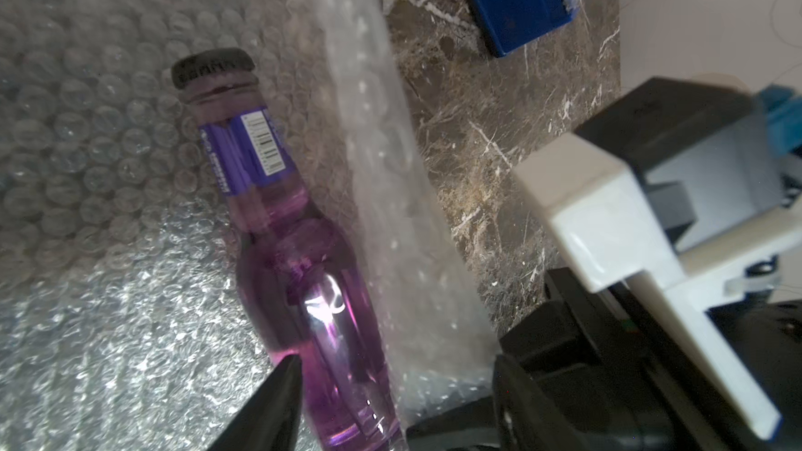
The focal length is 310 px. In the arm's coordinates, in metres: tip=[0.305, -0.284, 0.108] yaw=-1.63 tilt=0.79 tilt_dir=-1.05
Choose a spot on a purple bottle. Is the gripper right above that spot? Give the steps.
Purple bottle: at (302, 291)
Where the gripper would land: (331, 322)
Error right in the image ≈ -0.011 m
Error up in the image ≈ 0.014 m
Image right, in the arm's axes = (cos(yaw), sin(yaw)) = (cos(-1.63), sin(-1.63)) = (-0.059, -0.998)
Image up, in the arm's axes = (-sin(yaw), cos(yaw)) = (0.998, -0.059)
Move = error right · image right + error up · image up = -0.011 · (-0.059, -0.998) + 0.014 · (0.998, -0.059) = (0.015, 0.010) m
New position = tip + move = (0.305, -0.284) + (0.015, 0.010) = (0.320, -0.274) m
Length of the move = √(0.015² + 0.010²) = 0.018 m
Lined up (within 0.02 m)? 0.018 < 0.02, so yes
